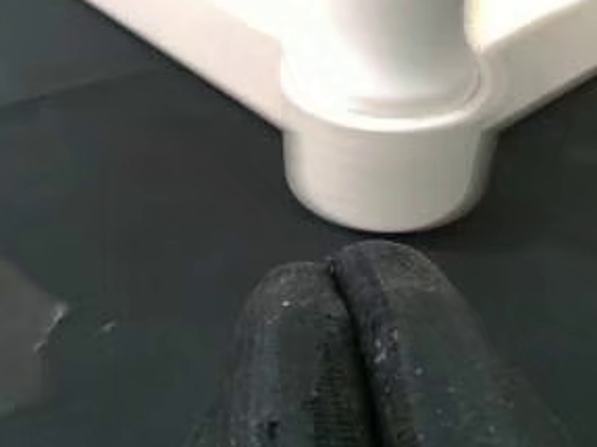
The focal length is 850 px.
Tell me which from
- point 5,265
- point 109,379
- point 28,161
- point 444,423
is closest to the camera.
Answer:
point 444,423

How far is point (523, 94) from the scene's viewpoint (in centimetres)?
25.9

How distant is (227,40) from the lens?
27.0 centimetres

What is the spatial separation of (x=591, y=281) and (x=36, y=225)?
146 millimetres

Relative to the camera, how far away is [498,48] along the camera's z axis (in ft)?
0.78

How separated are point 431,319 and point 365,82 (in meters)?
0.14

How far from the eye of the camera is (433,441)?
0.212ft

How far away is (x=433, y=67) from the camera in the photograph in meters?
0.20

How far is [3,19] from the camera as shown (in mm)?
325

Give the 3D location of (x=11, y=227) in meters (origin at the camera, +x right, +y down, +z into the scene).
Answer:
(-0.078, 0.001, 0.230)

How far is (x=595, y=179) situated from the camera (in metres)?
0.24

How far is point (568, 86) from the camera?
0.28m

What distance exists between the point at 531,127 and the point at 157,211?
118mm

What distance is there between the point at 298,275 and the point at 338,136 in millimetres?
124

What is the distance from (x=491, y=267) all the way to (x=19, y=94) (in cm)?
16.6

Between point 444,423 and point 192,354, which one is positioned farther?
point 192,354

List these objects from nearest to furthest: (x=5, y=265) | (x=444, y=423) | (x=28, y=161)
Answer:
(x=444, y=423) < (x=5, y=265) < (x=28, y=161)

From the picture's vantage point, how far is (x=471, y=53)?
209mm

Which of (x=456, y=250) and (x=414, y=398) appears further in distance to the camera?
(x=456, y=250)

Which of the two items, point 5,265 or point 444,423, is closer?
point 444,423

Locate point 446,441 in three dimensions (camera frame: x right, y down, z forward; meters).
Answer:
(0.011, 0.016, 0.064)

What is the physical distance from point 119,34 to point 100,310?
0.473 feet

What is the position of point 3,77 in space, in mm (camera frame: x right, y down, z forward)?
(-102, -50, 291)
